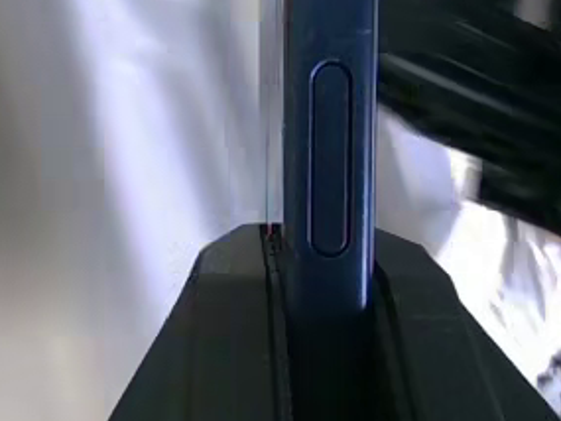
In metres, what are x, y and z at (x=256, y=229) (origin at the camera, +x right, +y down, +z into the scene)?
(-0.003, 0.002, 0.089)

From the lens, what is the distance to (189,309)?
7.4cm

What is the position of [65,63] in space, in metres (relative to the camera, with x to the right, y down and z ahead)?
(-0.050, -0.035, 0.178)

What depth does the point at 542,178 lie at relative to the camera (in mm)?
184

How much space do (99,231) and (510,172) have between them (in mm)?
97

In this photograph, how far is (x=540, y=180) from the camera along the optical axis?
0.184m

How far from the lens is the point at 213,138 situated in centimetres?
23.7

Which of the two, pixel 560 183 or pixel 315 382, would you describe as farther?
pixel 560 183

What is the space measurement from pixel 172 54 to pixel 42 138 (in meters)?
0.066

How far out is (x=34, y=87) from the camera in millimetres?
169

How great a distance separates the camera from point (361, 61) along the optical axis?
2.78 inches

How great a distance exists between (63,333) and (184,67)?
95 mm

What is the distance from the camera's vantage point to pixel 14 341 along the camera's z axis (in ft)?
0.502

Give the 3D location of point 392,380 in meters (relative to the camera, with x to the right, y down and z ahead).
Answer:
(0.009, 0.014, 0.067)

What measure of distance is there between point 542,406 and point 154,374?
0.033m

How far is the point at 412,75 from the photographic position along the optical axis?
0.554ft

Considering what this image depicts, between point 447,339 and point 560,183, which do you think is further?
point 560,183

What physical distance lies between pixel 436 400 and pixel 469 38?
4.85 inches

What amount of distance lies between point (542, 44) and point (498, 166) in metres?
0.030

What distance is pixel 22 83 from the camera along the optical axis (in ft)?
0.542
